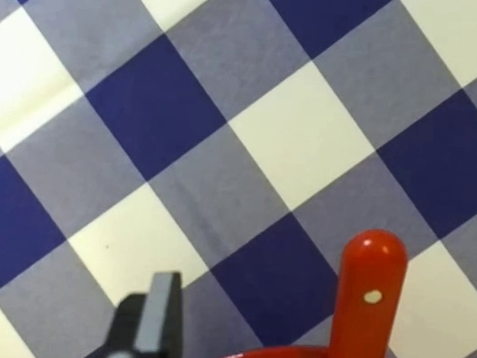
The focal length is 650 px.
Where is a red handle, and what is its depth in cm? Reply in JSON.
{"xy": [374, 256], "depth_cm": 16.9}
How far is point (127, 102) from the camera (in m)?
0.261
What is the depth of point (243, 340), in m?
0.264
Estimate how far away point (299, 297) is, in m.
0.261
